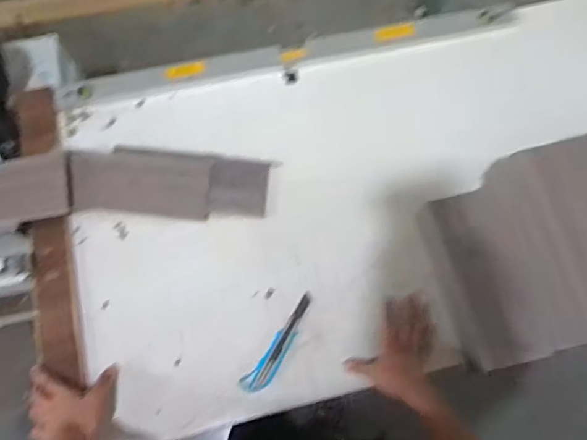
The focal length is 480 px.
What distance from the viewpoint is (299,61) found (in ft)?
3.284

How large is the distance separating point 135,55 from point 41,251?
1.382 metres

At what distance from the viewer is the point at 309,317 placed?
33.81 inches

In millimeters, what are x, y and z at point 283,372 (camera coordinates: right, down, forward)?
(-18, 266, 829)

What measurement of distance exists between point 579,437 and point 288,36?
1888 mm

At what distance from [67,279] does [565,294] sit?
845 millimetres

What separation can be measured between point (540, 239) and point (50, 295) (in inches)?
32.96

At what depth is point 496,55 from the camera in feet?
3.324

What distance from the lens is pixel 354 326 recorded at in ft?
2.859

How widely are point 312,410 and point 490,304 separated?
93.1 centimetres

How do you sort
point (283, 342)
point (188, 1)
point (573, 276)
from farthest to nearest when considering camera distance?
1. point (188, 1)
2. point (283, 342)
3. point (573, 276)

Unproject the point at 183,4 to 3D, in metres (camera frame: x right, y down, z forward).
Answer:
(-0.450, -0.885, 1.956)

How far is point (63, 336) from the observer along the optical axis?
0.847m

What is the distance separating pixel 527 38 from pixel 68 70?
3.800ft

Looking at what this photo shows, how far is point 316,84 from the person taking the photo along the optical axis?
1.017 metres

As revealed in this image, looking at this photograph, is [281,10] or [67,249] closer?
[67,249]

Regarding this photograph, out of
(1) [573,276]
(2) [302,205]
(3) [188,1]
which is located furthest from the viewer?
(3) [188,1]

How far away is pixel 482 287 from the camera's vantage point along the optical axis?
0.818 m

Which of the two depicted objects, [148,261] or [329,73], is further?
[329,73]

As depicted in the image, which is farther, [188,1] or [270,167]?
[188,1]

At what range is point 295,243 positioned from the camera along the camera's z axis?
3.004 ft

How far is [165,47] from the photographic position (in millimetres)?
2011

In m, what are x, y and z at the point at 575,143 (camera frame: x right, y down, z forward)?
(0.429, -0.117, 0.726)
